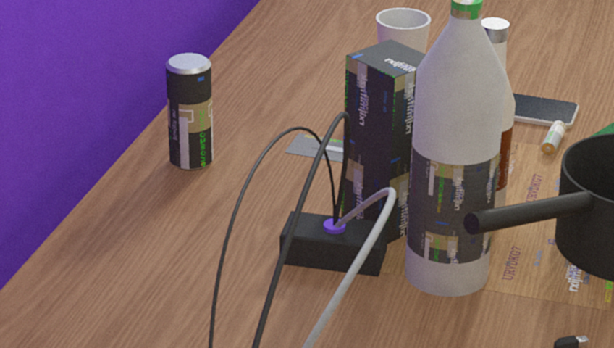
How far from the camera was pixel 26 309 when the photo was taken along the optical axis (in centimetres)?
135.5

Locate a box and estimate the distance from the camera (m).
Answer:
(380, 130), 1.416 m

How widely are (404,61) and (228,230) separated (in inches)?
17.61

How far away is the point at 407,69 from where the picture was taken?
1.390 m

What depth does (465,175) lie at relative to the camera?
131.6 cm

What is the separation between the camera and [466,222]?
1.295m

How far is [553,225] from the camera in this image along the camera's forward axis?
59.56 inches

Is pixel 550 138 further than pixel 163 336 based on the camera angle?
Yes

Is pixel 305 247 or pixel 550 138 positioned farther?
pixel 550 138

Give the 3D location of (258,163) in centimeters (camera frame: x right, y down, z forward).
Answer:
(-4.0, -0.8, 108.4)

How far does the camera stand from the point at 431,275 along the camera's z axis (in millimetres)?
1378

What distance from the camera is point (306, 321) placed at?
1.344 m

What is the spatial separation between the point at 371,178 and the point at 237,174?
21.6cm

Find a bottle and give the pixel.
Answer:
[454, 155]

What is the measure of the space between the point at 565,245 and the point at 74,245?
0.533 meters

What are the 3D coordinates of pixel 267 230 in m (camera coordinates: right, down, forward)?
(-0.044, 0.063, 1.494)

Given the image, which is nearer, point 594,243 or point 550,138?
point 594,243

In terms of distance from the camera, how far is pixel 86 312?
1.353m

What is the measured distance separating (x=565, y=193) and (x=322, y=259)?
0.879 ft
